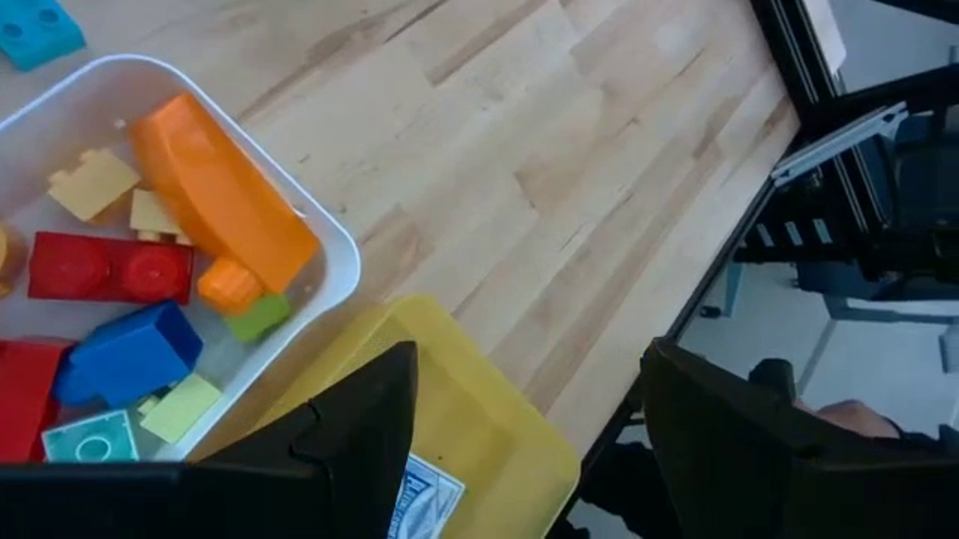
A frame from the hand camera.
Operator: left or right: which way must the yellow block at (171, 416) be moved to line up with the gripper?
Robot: right
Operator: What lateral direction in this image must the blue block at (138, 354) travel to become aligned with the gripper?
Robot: right
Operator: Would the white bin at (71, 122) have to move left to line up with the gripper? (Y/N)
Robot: N
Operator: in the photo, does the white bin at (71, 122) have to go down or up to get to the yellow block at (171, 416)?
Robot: down
